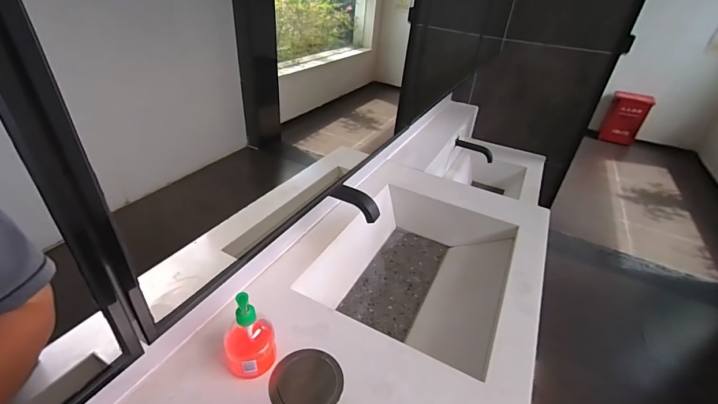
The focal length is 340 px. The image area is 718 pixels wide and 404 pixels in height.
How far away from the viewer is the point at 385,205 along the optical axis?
46.43 inches

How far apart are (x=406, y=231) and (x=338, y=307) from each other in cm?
41.6

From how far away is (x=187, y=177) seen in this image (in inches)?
94.70

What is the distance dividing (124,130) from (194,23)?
80.5 cm

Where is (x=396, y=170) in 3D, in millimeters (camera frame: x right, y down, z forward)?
(139, -116, 1255)

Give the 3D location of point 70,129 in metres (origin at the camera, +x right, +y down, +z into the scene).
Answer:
(-0.172, -0.043, 0.204)

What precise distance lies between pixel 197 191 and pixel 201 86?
2.419ft

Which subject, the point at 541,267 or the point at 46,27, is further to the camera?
the point at 46,27

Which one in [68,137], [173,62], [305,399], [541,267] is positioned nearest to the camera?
[68,137]

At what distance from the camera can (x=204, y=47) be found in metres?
2.208

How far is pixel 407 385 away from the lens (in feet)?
1.981

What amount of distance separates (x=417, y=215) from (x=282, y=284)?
0.585 metres

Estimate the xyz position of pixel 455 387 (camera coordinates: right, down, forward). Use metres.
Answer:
(0.171, 0.329, 0.606)

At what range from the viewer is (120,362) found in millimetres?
285

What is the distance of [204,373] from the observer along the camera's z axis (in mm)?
588

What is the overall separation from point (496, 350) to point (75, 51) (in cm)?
208.8

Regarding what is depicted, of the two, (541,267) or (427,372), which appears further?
(541,267)

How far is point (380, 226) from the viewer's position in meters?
1.144

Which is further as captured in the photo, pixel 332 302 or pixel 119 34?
pixel 119 34

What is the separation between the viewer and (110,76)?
1.736 metres

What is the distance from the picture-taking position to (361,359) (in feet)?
2.063

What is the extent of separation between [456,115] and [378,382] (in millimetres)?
1606

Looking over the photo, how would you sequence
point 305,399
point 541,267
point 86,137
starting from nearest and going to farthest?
1. point 305,399
2. point 541,267
3. point 86,137
